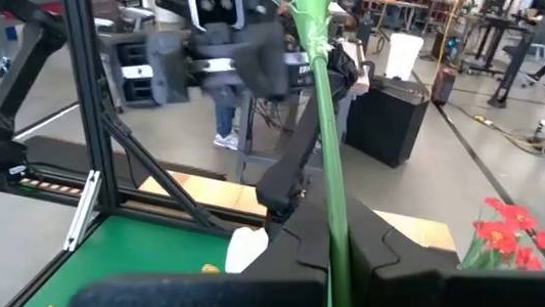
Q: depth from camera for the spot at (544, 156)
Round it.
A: Its depth is about 3.10 m.
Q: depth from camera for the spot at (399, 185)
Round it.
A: Its depth is about 2.44 m.
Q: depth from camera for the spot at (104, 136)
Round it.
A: Its depth is about 0.63 m.
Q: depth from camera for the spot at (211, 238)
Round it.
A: Its depth is about 0.69 m.
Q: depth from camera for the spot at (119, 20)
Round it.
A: Its depth is about 2.83 m.
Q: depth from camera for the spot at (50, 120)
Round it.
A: Its depth is about 2.72 m.
